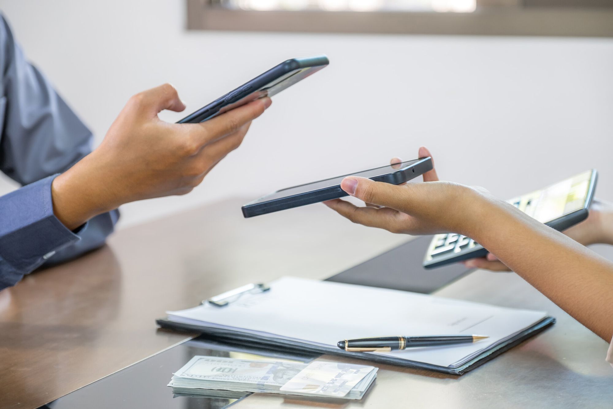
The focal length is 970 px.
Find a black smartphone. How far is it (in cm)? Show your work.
Location: (334, 188)
Edges: (242, 208), (431, 162)
Apparent span = √((431 - 242)² + (208 - 162)²) = 195 px
Physical span ≈ 16.2 cm
Depth = focal length × physical span / apparent span = 970 × 16.2 / 195 = 80.6 cm
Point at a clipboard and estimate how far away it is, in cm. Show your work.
Location: (337, 351)
Edges: (156, 320), (551, 323)
Apparent span = √((551 - 156)² + (323 - 320)²) = 395 px
Physical span ≈ 32.9 cm
Depth = focal length × physical span / apparent span = 970 × 32.9 / 395 = 80.8 cm
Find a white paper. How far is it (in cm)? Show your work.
Location: (364, 317)
Edges: (171, 314), (538, 320)
Apparent span = √((538 - 171)² + (320 - 314)²) = 367 px
Physical span ≈ 32.3 cm
Depth = focal length × physical span / apparent span = 970 × 32.3 / 367 = 85.4 cm
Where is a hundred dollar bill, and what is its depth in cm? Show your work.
Location: (271, 378)
Edges: (173, 376), (374, 378)
Apparent span = √((374 - 173)² + (378 - 376)²) = 201 px
Physical span ≈ 15.3 cm
Depth = focal length × physical span / apparent span = 970 × 15.3 / 201 = 73.8 cm
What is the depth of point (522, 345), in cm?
79.0
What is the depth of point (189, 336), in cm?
84.5
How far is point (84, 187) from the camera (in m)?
0.853
